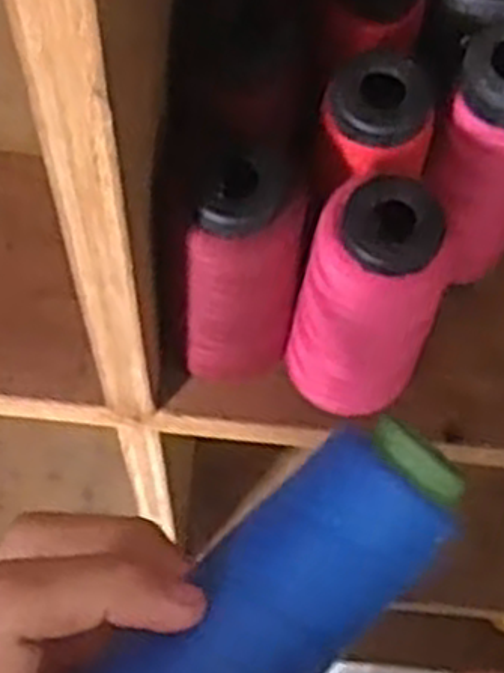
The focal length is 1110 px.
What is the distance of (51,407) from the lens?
1.392ft

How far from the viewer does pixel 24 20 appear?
0.699 ft

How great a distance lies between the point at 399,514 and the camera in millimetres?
233

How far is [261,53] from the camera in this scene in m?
0.34

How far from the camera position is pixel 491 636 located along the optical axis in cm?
98.1

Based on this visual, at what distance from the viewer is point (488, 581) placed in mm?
705

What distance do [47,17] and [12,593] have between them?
11.1 centimetres

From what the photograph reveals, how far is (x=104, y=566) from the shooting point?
22.3 cm

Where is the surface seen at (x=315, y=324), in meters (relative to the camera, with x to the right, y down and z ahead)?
(0.020, -0.004, 0.362)

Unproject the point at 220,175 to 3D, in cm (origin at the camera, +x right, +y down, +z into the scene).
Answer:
(-0.9, -4.6, 32.8)

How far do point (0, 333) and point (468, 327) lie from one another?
17.9 cm

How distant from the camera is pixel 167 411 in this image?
1.376 ft

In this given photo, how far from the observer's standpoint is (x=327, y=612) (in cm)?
23.5

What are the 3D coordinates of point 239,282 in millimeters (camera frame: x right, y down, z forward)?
(-4, -16, 348)
